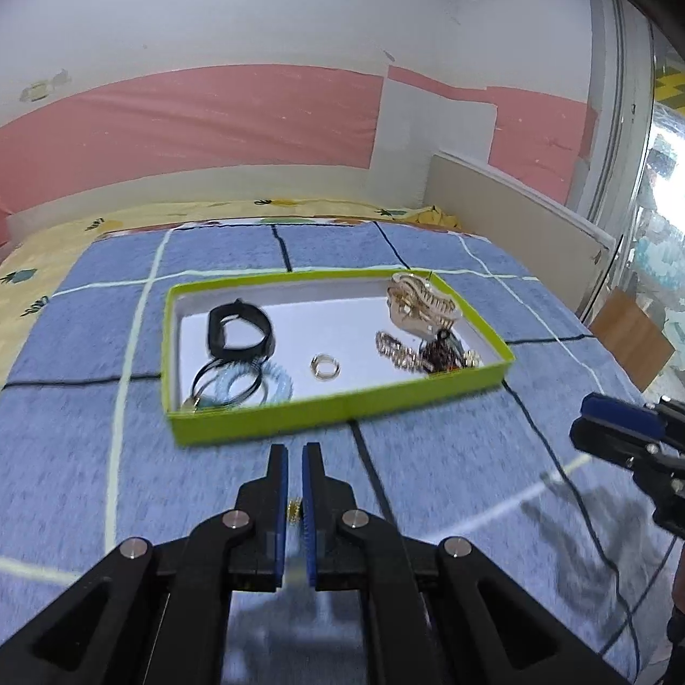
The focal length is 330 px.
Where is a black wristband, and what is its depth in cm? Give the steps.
Pixel: (236, 309)
Edges: (208, 332), (272, 329)
Size in pixels = sqrt((272 - 208)^2 + (332 - 329)^2) = 64 px
Physical size ≈ 5.3 cm
Depth = focal length * physical size / size in pixels = 330 * 5.3 / 64 = 27.3 cm
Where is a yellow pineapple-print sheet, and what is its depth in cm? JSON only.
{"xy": [50, 251], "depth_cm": 99.0}
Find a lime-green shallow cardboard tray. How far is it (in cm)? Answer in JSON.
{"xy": [206, 426], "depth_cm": 18.9}
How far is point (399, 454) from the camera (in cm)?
20.7
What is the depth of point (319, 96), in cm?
100.5
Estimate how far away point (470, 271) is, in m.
0.43
